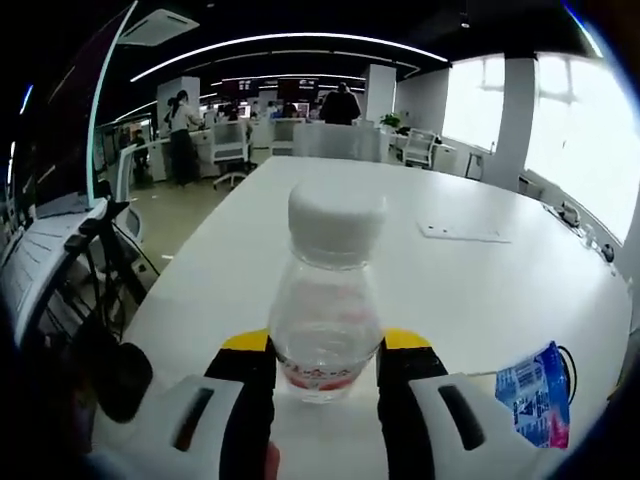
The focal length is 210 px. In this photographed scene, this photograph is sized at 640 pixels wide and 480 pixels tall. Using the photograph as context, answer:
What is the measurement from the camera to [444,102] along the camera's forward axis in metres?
3.140

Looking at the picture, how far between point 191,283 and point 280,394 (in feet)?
0.621

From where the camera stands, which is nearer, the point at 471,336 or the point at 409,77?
the point at 471,336

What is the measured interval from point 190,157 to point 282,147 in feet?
5.127

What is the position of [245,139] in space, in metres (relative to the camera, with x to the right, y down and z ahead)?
(-1.015, -1.241, 2.302)

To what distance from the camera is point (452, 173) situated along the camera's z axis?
2847 mm

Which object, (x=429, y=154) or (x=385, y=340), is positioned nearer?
(x=385, y=340)

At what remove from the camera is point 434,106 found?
351.0 cm

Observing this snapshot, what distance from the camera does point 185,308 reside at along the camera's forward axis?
0.675 ft

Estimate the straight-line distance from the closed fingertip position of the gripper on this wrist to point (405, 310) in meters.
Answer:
0.151

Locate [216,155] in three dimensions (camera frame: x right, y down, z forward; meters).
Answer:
(-1.414, -1.067, 2.302)

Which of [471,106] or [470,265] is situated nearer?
[470,265]

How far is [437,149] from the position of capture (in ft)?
8.745

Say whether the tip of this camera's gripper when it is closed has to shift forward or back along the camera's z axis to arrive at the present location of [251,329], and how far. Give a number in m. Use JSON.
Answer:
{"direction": "forward", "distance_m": 0.075}

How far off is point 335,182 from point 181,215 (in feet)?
8.094

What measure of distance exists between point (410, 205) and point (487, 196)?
513 mm

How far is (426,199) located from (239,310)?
0.544m

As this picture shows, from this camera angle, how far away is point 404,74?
4.252m

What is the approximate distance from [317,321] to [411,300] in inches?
8.29

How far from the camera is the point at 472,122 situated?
2.528 metres

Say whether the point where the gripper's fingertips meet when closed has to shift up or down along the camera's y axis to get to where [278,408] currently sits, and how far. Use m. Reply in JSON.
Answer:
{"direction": "down", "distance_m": 0.093}

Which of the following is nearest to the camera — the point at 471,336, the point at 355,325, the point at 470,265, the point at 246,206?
the point at 355,325

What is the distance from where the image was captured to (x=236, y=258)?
0.294m

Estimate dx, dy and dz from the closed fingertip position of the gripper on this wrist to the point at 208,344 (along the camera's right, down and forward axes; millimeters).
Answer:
(-120, 59, 50)

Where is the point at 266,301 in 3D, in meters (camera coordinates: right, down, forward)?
(-0.070, 0.074, 0.234)

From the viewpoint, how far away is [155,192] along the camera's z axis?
99.48 inches

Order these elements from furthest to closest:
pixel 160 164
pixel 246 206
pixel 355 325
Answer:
pixel 160 164, pixel 246 206, pixel 355 325
